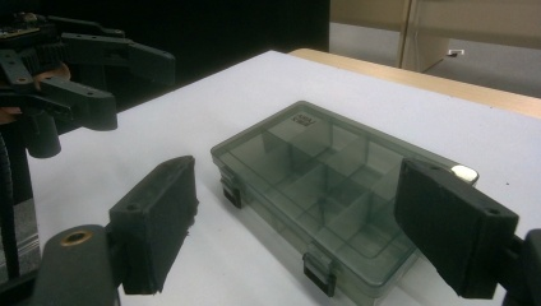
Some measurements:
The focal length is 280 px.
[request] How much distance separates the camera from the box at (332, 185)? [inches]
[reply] roughly 10.0 inches
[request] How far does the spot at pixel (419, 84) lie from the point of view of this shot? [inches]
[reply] roughly 18.3 inches
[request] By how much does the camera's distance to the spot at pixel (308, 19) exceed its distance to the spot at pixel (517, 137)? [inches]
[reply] roughly 37.4 inches
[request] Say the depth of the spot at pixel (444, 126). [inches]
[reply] roughly 13.1 inches
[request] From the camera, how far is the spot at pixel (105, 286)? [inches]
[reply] roughly 1.9 inches
